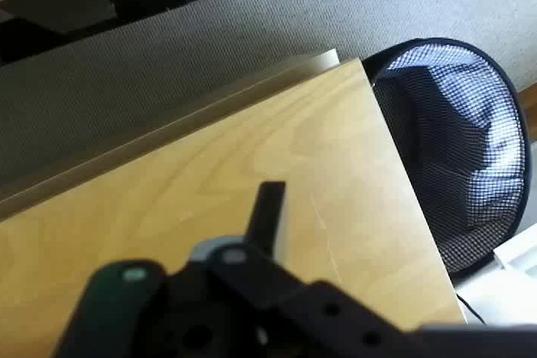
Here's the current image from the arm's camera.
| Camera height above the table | 0.482 meters |
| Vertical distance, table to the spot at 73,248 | 0.000 meters |
